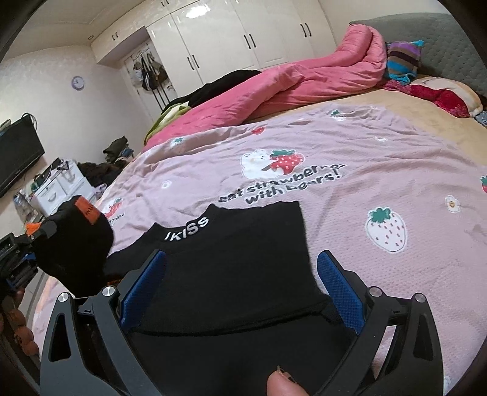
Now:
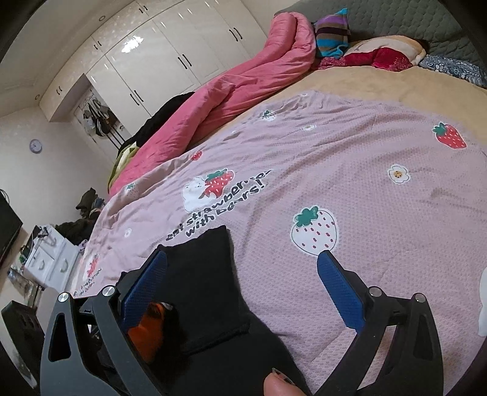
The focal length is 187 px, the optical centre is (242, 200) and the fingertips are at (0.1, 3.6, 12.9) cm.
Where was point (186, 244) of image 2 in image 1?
[247, 211]
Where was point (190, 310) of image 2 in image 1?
[247, 281]
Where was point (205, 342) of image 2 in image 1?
[262, 319]
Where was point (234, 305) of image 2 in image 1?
[304, 283]
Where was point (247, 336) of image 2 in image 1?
[317, 317]
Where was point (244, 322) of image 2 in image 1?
[319, 302]
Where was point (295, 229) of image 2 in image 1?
[370, 223]
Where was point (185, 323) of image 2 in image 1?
[237, 294]
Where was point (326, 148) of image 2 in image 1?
[399, 162]
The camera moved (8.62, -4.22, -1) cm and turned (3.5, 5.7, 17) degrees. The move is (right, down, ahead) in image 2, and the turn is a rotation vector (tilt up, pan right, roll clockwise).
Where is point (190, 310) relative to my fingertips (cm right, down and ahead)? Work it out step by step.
Match in image 1: (247, 281)
Lens distortion: too large to triangulate
Estimated depth ~ 21.1 cm
Right of the camera ~ -6.8 cm
Down from the camera ~ 14.7 cm
From the fingertips = (right, down, depth) - fingertips = (-6.8, 14.7, 21.1) - (0.1, 3.6, 12.9) = (-6.9, 11.1, 8.2) cm
Is that point where the fingertips would close? no
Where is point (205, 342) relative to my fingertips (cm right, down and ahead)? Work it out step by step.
Match in image 1: (262, 319)
Lens distortion: too large to triangulate
Estimated depth ~ 16.9 cm
Right of the camera ~ -4.3 cm
Down from the camera ~ 16.6 cm
From the fingertips = (right, down, depth) - fingertips = (-4.3, 16.6, 16.9) - (0.1, 3.6, 12.9) = (-4.4, 13.0, 4.0) cm
Is that point where the fingertips would close? no
